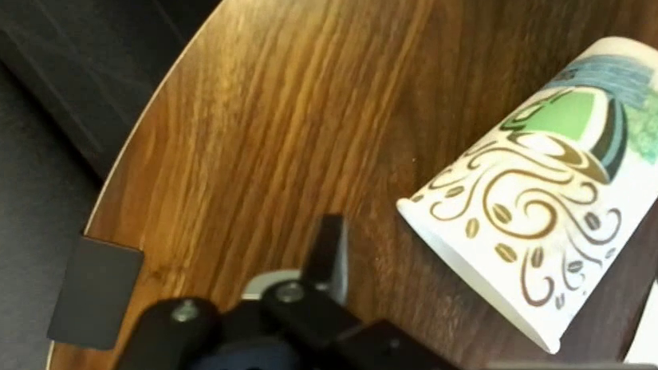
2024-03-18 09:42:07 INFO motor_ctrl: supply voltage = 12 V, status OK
[request] What's the depth to pixel <58, 348>?
[reply] 27.6 cm
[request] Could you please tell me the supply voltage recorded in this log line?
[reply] 12 V
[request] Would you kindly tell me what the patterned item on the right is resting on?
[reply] The patterned paper cup is resting on the wooden table.
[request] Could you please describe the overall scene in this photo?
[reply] A white paper cup with a swirling brown pattern and a green design lies on its side on a brown wooden surface with a curved edge. Dark gripper parts appear blurred at the bottom, and a flat dark rectangular piece sits at the table's edge on the left. Dark grey material is visible beyond the edge.
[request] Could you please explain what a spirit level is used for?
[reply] A spirit level is used to check whether a surface is perfectly horizontal or vertical.
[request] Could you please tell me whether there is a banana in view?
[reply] No, there is no banana in view.
[request] I want to know how far pixel <406, 253> is from the camera.
[reply] 28.4 cm
